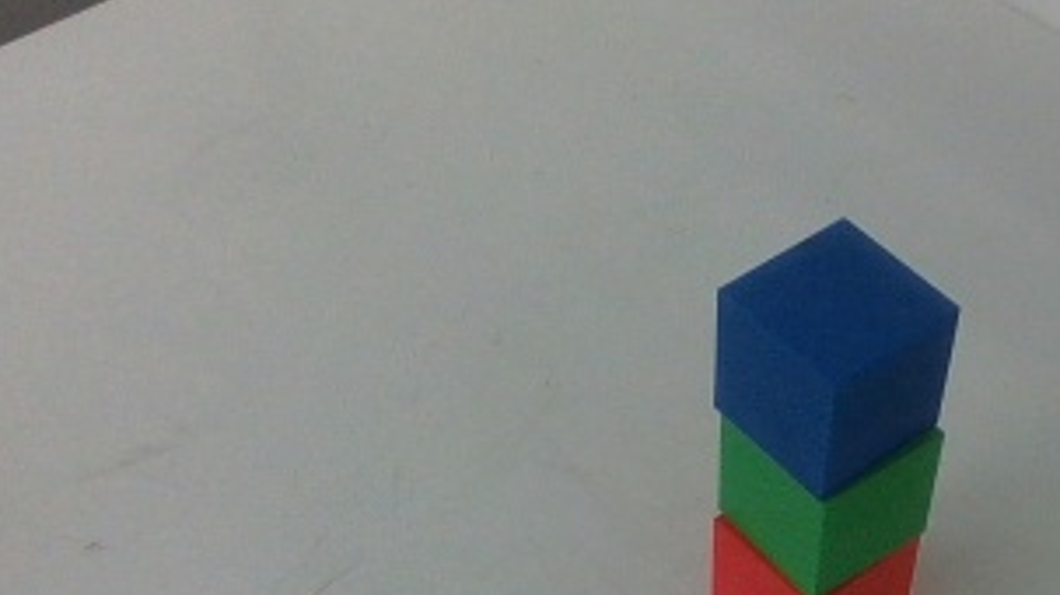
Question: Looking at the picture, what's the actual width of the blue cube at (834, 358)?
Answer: 7.0 cm

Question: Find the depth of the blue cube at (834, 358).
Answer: 42.0 cm

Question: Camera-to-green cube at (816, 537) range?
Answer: 47.5 cm

